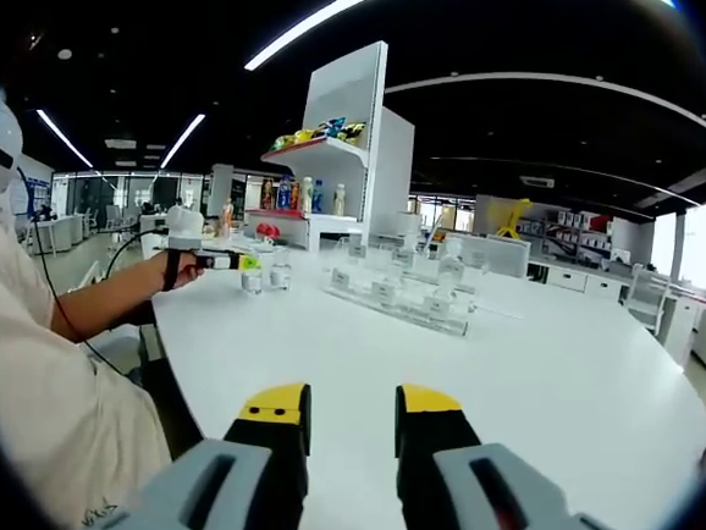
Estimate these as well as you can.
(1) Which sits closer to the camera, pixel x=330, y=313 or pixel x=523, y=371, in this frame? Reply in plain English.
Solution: The closer one is pixel x=523, y=371.
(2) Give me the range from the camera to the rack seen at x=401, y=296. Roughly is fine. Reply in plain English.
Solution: Somewhere near 47 centimetres.
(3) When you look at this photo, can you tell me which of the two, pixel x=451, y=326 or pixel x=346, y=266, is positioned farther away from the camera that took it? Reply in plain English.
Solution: Pixel x=346, y=266 is farther.
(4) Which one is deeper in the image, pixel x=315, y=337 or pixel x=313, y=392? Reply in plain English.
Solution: Pixel x=315, y=337 is more distant.
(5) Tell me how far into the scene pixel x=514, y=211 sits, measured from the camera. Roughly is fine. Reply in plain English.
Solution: Looks like 222 centimetres.
